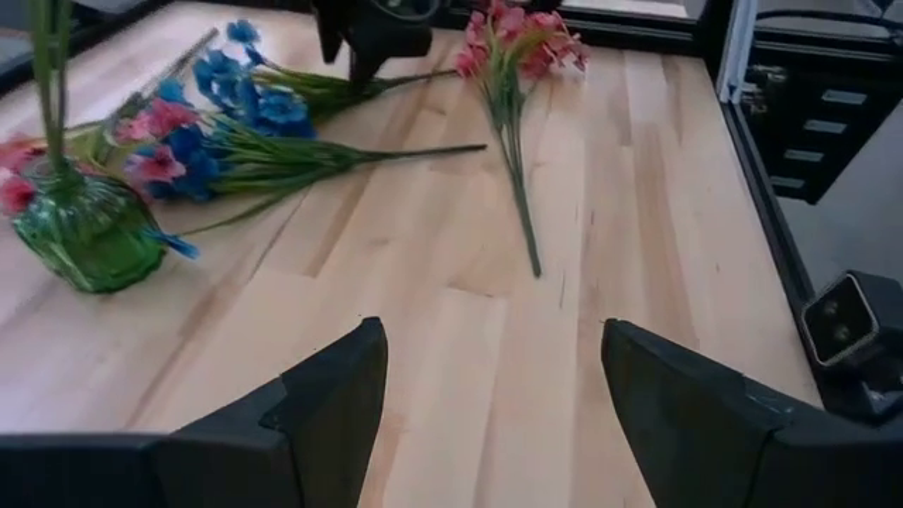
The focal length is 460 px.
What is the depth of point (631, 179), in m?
0.393
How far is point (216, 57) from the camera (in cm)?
42.4
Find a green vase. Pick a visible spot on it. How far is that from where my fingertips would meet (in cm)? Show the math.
Where the fingertips would meet: at (498, 338), depth ~ 11.0 cm
Green vase: at (86, 220), depth ~ 27.9 cm
Forward = object depth - fingertip depth = 27.9 - 11.0 = 16.9 cm
Right of the fingertips ~ -23.8 cm
Down from the fingertips ~ -4.2 cm
Straight-line distance = sqrt(forward**2 + right**2 + down**2) = sqrt(16.9**2 + (-23.8)**2 + (-4.2)**2) = 29.5 cm
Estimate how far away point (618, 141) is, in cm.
43.3
